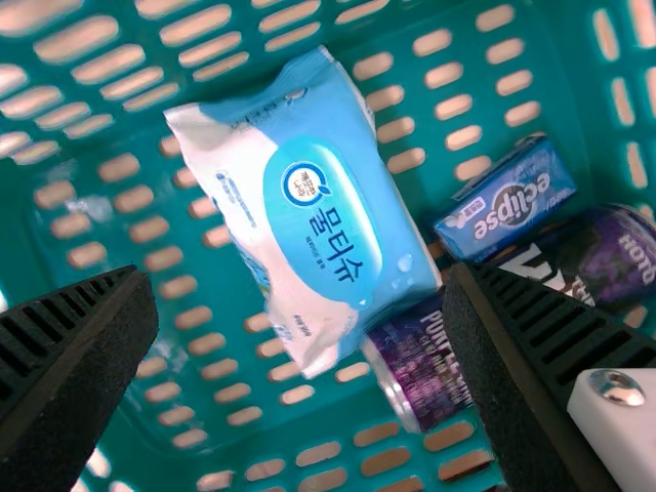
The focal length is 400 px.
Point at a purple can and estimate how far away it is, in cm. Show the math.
Position in the image: (425, 363)
Edge pixels: (397, 316), (448, 417)
Apparent size = √((448 - 397)² + (417 - 316)²) = 113 px
Real size ≈ 5.2 cm
Depth = focal length · real size / apparent size = 400 · 5.2 / 113 = 18.4 cm
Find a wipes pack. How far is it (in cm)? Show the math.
Position in the image: (328, 231)
Edge pixels: (255, 95), (376, 320)
Apparent size = √((376 - 255)² + (320 - 95)²) = 255 px
Real size ≈ 12.5 cm
Depth = focal length · real size / apparent size = 400 · 12.5 / 255 = 19.6 cm
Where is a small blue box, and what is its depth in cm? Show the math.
Position in the image: (509, 200)
Edge pixels: (447, 249), (560, 159)
Apparent size = √((560 - 447)² + (249 - 159)²) = 144 px
Real size ≈ 7.6 cm
Depth = focal length · real size / apparent size = 400 · 7.6 / 144 = 21.1 cm
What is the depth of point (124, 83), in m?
0.15
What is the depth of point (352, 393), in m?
0.25
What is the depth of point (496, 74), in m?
0.22
